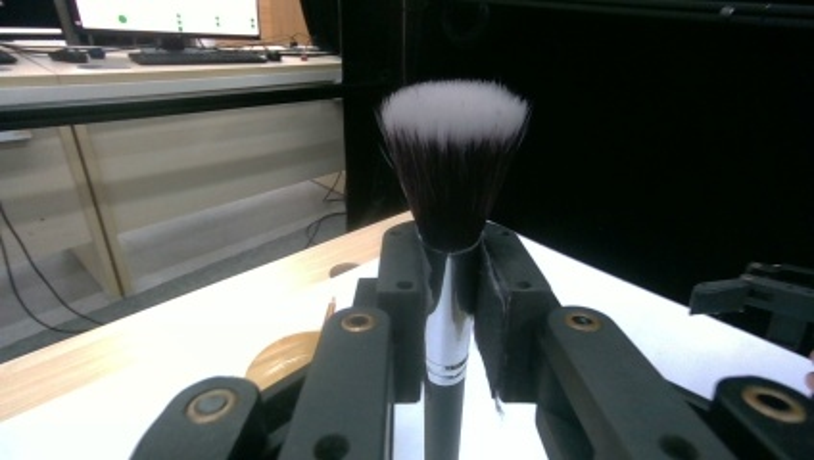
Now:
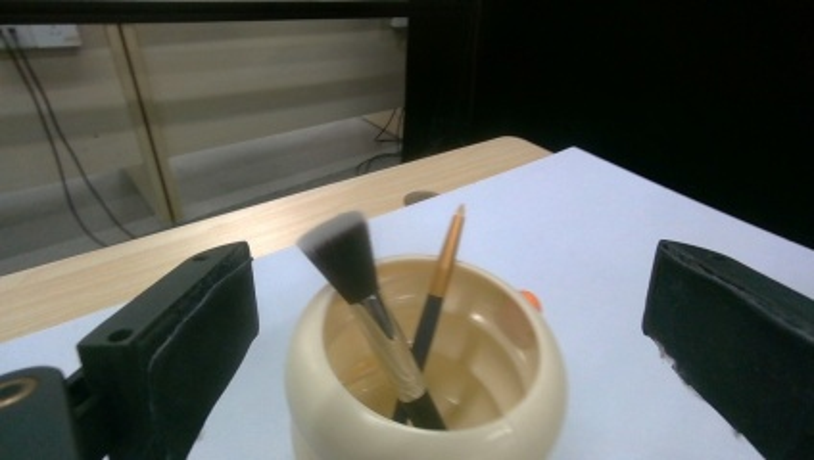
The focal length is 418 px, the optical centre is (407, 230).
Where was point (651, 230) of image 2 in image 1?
hidden
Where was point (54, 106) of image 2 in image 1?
[2, 195]
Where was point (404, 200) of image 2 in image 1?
[330, 272]
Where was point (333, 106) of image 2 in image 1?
[279, 173]
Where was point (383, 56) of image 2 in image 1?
[324, 126]
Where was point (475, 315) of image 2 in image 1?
hidden
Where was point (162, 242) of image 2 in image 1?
[124, 327]
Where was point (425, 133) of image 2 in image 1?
[367, 194]
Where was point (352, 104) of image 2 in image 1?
[298, 170]
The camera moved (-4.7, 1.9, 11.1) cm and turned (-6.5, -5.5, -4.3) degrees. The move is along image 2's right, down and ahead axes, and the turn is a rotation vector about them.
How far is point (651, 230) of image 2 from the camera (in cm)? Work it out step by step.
In image 1: hidden, so can't triangulate
Estimated depth ≈ 40.7 cm
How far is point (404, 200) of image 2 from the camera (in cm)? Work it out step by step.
In image 1: (330, 272)
Lens distortion: small
Corrected for the turn = (330, 272) rotated by (6.5, 5.5, 4.3) degrees = (370, 220)
Disparity in x = 370 - 404 = -34 px
Pixels from centre = 370 - 407 = -37 px
Depth = (focal length * move right - pixels from centre * move ahead) / disparity = (418 * (-4.7) - (-37) * 11.1) / (-34) = (-1964.6 - (-410.7)) / (-34) = -1553.9 / (-34) = 45.7 cm
